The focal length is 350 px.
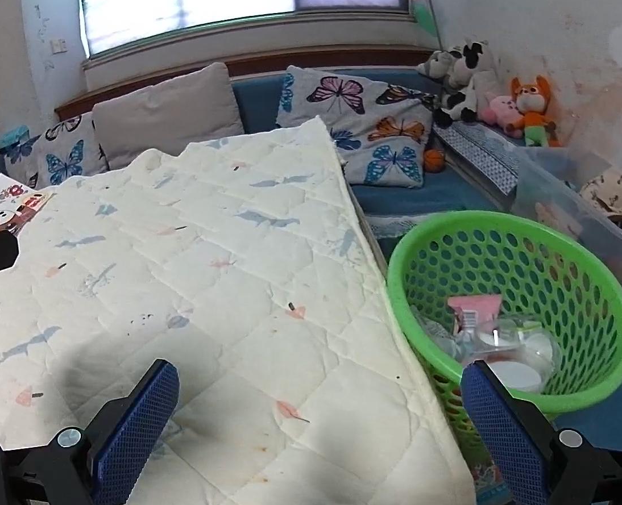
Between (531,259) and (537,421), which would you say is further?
(531,259)

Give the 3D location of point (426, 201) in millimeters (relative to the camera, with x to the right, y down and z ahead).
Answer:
(358, -160, 1047)

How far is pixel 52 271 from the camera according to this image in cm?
38.0

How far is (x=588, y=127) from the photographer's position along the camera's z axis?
2.414ft

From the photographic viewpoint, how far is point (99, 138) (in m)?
1.196

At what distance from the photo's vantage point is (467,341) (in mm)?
380

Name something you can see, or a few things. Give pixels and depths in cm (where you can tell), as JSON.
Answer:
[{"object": "green mesh basket", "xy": [584, 262]}, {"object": "white lid", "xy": [519, 374], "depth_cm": 31.8}, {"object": "pink packet", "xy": [475, 308], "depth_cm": 42.3}]

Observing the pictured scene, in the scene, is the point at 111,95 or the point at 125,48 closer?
the point at 111,95

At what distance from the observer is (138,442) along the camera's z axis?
0.076 metres

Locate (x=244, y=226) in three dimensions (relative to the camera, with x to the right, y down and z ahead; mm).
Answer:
(-80, -32, 415)

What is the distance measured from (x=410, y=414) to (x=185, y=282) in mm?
248

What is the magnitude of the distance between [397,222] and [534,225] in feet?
1.929

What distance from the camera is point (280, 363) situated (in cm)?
25.5

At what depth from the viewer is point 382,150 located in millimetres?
1172

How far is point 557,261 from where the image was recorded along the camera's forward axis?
35.3cm

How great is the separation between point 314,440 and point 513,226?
342 millimetres

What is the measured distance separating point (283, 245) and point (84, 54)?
226.0cm

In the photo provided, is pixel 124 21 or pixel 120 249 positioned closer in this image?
pixel 120 249
